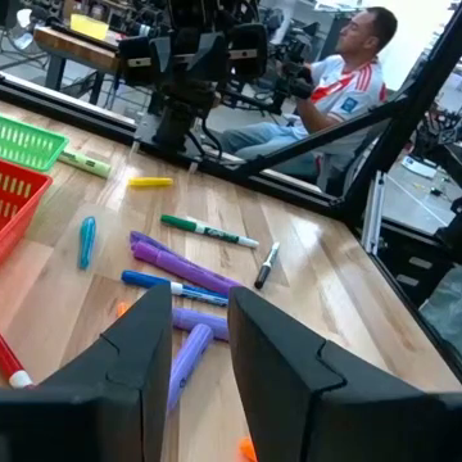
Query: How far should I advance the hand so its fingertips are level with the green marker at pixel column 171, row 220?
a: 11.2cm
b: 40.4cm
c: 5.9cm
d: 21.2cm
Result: b
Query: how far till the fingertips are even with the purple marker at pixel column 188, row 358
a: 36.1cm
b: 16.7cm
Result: b
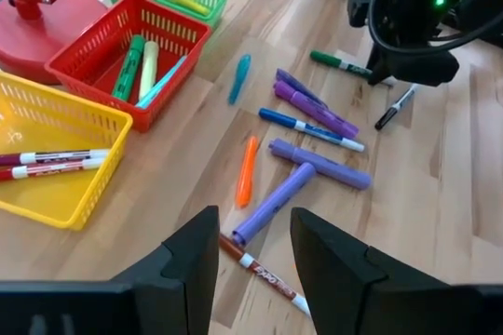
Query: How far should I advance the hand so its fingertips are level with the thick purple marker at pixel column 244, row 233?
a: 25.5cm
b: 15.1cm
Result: b
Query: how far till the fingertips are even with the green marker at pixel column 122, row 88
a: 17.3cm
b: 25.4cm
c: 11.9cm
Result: b
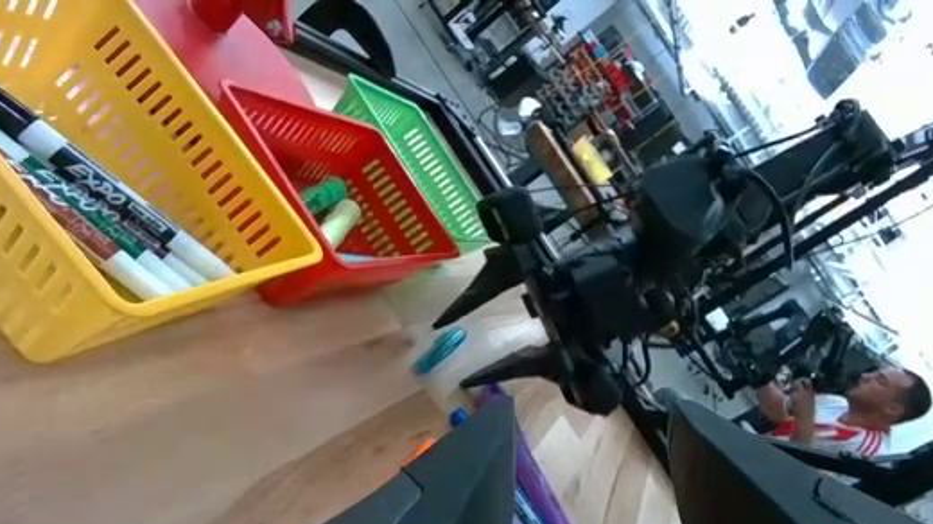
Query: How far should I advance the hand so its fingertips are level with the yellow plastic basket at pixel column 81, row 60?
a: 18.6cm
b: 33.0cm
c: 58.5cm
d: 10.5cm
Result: a
